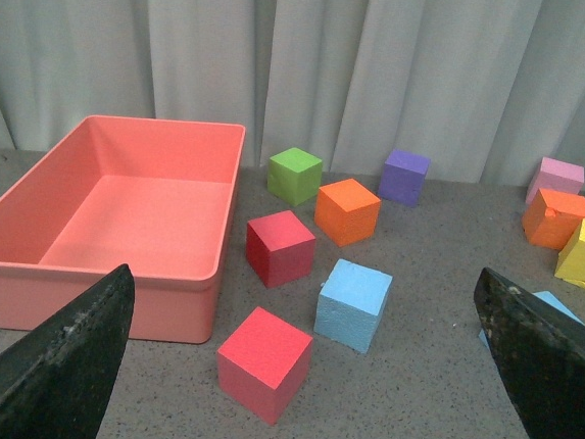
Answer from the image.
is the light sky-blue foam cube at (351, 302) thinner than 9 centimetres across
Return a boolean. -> True
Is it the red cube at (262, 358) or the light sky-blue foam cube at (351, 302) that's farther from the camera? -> The light sky-blue foam cube
